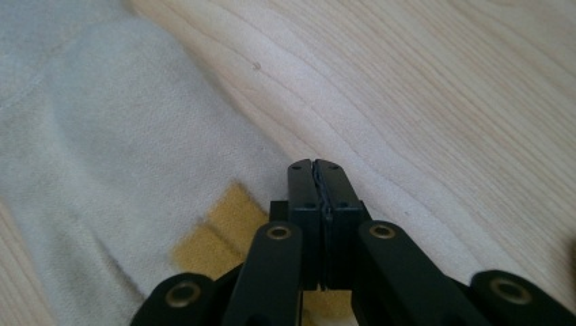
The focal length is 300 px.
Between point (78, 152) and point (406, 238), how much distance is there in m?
0.122

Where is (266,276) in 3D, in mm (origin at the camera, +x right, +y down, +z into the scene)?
(-4, 21, 55)

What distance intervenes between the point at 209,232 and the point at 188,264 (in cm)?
1.1

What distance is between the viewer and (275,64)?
13.6cm

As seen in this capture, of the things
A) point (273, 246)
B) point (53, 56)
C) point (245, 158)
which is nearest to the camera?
point (273, 246)

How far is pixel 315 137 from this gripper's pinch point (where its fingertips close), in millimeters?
23

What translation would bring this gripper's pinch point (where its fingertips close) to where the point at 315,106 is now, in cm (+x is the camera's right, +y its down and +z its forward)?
(0.4, -3.1, 1.9)

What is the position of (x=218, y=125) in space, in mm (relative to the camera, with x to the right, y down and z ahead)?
(-28, -15, 120)

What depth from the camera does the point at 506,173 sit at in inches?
4.96

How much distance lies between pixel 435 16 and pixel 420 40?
16 mm

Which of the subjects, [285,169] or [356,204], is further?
[285,169]

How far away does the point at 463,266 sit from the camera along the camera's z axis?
11.6 centimetres

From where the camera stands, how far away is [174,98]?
117 millimetres

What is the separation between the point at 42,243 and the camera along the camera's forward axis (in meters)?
0.111

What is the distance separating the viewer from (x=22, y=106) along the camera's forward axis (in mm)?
116

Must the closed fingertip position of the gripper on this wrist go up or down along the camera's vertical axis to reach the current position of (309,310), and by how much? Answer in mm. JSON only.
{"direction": "down", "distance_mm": 38}

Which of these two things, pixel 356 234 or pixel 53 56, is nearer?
pixel 356 234

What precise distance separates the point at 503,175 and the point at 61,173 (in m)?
0.181

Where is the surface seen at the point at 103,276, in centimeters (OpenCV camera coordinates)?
(-6.9, 4.2, 10.9)

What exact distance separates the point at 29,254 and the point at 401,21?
0.625ft

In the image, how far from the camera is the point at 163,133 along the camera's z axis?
0.115 meters

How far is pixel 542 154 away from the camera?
5.06 inches

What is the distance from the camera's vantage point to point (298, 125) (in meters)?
0.129

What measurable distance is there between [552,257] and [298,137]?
113 mm

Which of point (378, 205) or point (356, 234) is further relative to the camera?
point (378, 205)

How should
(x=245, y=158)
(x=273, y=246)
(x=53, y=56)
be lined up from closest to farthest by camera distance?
(x=273, y=246), (x=245, y=158), (x=53, y=56)

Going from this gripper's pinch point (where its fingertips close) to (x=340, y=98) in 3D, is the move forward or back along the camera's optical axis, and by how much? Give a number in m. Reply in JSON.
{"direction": "forward", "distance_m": 0.020}
